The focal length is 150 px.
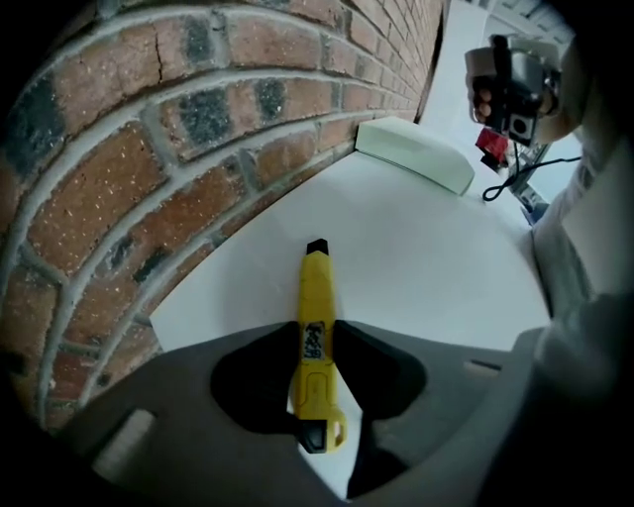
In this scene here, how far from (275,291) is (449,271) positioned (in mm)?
187

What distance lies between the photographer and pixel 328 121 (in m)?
0.19

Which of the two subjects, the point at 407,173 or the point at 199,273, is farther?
the point at 407,173

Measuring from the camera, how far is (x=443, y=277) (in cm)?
13.4

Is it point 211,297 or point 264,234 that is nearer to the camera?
point 211,297

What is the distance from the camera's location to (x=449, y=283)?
129mm

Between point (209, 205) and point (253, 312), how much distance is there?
10.9 centimetres

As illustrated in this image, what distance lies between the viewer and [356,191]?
21.0 cm

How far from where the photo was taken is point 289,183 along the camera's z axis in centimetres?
20.2

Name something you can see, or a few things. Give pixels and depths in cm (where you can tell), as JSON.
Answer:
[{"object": "utility knife", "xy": [317, 342], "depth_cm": 9.8}, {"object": "rough brick wall", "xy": [149, 149]}, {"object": "smooth matt white table", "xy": [426, 267], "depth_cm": 14.1}]

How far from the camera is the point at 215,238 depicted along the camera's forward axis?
14.7 cm

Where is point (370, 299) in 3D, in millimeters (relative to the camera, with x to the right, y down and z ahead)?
(46, 41, 123)

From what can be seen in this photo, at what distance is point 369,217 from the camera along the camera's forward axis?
18.0 cm

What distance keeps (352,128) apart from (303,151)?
15.0 cm

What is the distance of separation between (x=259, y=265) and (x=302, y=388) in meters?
0.11

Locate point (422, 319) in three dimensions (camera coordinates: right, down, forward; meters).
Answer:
(0.094, 0.060, 0.111)

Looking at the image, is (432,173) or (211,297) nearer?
(211,297)

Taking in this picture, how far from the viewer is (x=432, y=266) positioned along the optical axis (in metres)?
0.14
